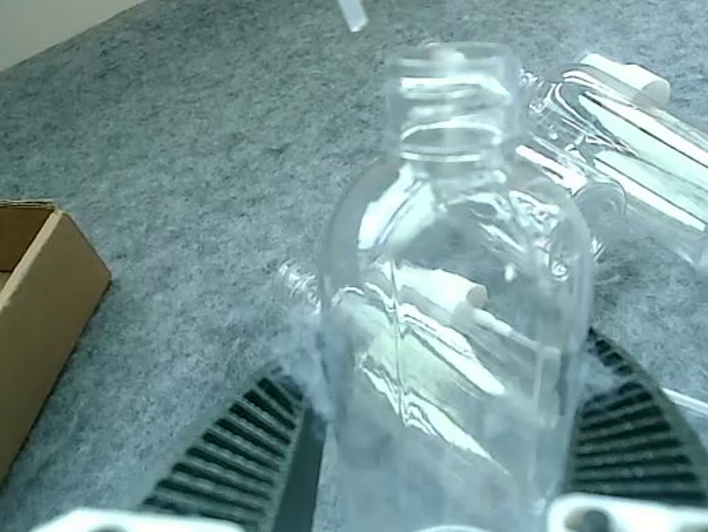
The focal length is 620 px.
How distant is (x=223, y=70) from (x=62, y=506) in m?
0.239

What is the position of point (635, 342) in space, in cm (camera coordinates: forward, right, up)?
(20.1, 9.2, -2.5)

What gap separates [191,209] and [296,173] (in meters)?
0.050

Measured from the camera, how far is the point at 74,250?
0.240 m

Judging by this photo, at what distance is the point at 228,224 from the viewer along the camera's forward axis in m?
0.273

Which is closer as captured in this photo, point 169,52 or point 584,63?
point 584,63

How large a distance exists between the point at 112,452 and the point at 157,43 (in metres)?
0.264

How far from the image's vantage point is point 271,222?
0.882 feet

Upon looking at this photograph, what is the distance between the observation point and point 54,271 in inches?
9.04

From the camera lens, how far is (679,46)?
28.9cm

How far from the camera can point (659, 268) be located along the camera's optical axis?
0.710 feet

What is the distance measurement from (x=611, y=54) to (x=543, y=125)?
6.9 centimetres

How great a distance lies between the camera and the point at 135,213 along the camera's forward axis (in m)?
0.289

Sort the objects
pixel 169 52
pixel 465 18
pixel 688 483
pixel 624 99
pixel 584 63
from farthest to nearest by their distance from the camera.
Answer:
pixel 169 52 → pixel 465 18 → pixel 584 63 → pixel 624 99 → pixel 688 483

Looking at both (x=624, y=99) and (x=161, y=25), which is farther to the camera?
(x=161, y=25)

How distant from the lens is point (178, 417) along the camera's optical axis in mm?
218

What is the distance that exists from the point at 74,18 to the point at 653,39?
351 millimetres

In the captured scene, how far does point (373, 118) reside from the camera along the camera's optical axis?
29.9 cm

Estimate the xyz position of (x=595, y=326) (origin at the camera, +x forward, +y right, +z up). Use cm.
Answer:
(20.7, 8.2, -2.0)

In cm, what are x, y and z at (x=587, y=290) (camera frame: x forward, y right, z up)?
(21.4, 8.2, -0.9)

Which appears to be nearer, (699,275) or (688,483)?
(688,483)

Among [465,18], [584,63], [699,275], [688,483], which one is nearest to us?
[688,483]

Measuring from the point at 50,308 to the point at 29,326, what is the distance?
0.038 feet
